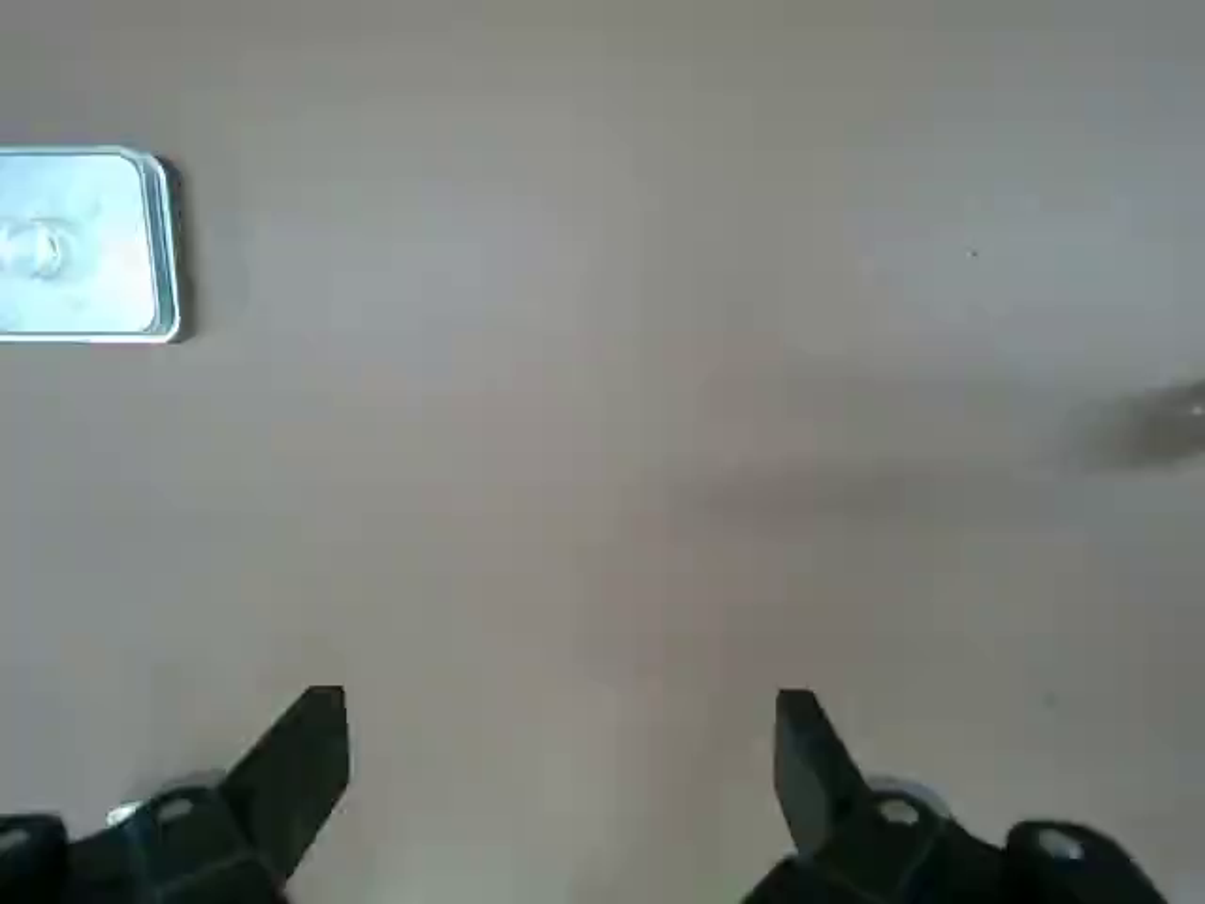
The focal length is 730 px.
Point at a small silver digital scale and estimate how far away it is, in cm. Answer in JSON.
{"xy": [87, 243], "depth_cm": 60.5}
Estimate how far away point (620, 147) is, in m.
0.586
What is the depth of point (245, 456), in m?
0.645
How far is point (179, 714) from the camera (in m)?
0.696
